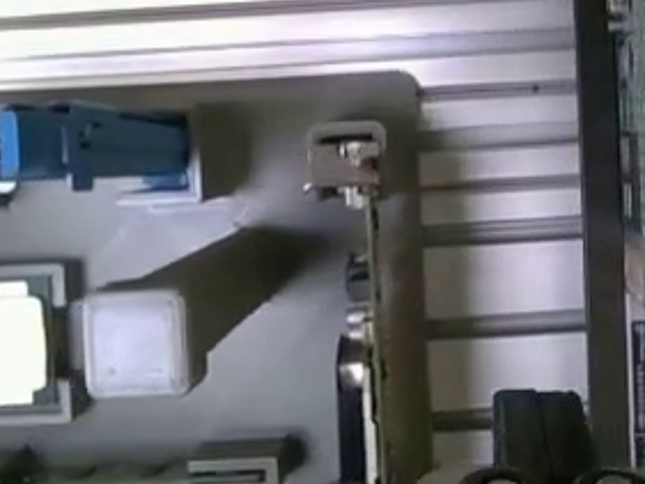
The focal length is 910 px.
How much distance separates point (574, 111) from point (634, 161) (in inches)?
2.10

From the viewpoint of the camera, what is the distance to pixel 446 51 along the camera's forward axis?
0.367 metres

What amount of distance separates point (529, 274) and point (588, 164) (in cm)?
5.5

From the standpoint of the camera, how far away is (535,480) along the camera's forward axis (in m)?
0.118

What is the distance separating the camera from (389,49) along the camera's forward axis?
1.216ft

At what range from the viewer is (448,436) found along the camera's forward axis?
0.388 m

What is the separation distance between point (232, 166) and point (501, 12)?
12.7cm

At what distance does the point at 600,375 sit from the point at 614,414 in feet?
0.055

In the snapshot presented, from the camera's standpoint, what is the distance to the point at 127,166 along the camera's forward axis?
290 mm

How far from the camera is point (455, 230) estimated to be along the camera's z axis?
376 millimetres

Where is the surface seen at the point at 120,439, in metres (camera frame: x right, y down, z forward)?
(-0.081, 0.080, 0.403)

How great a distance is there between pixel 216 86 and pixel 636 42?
6.74 inches

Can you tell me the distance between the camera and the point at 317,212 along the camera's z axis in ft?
1.239

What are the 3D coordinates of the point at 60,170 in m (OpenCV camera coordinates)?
(-0.065, -0.018, 0.241)

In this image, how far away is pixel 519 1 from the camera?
1.177 ft

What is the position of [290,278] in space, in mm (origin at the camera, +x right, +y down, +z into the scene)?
(-12, 14, 383)

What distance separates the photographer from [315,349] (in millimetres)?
385
